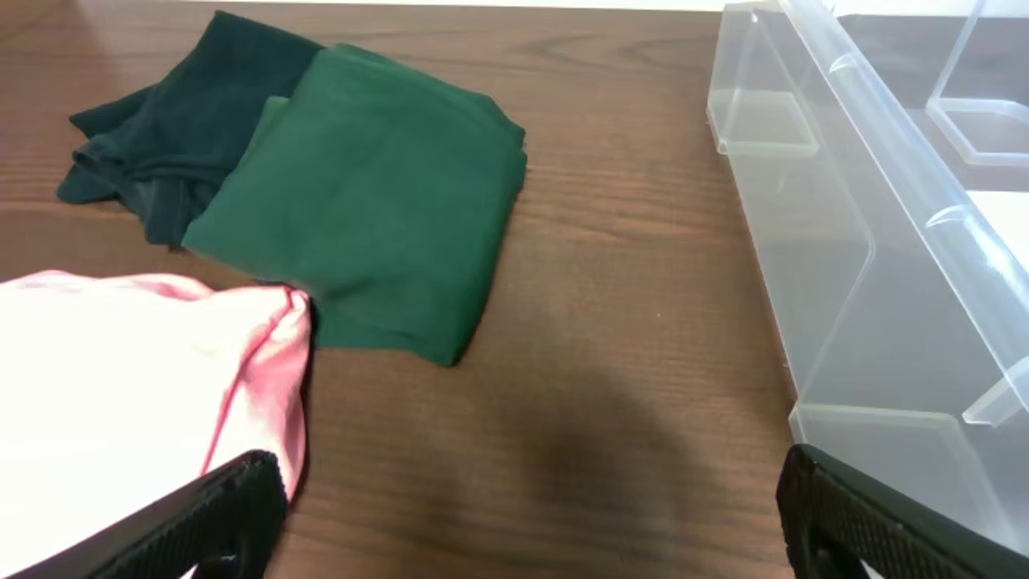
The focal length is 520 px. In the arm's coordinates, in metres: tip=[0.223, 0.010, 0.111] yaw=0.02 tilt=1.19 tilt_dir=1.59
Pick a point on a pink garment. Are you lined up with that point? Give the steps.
Pink garment: pixel (151, 362)
Spot straight below the gripper: below the image
Error right in the image ≈ -0.141 m
Error up in the image ≈ 0.075 m
Image right, in the arm's axes = (cos(yaw), sin(yaw)) = (cos(0.02), sin(0.02)) = (1.000, 0.020)
Image up, in the arm's axes = (-sin(yaw), cos(yaw)) = (-0.020, 1.000)
Move = error right × image right + error up × image up = -0.141 × (1.000, 0.020) + 0.075 × (-0.020, 1.000) = (-0.142, 0.072) m
Goal = tip + move = (0.223, 0.010) + (-0.142, 0.072) = (0.081, 0.082) m
Distance to move = √((-0.142)² + 0.072²) = 0.159 m
Lined up (within 0.02 m)? 0.159 ≥ 0.02, so no
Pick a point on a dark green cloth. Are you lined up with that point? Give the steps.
Dark green cloth: pixel (359, 211)
Spot straight below the gripper: below the image
Error right in the image ≈ -0.071 m
Error up in the image ≈ 0.147 m
Image right, in the arm's axes = (cos(yaw), sin(yaw)) = (cos(0.02), sin(0.02)) = (1.000, 0.020)
Image up, in the arm's axes = (-sin(yaw), cos(yaw)) = (-0.020, 1.000)
Move = error right × image right + error up × image up = -0.071 × (1.000, 0.020) + 0.147 × (-0.020, 1.000) = (-0.074, 0.146) m
Goal = tip + move = (0.223, 0.010) + (-0.074, 0.146) = (0.149, 0.156) m
Distance to move = √((-0.074)² + 0.146²) = 0.164 m
Lined up (within 0.02 m)? 0.164 ≥ 0.02, so no
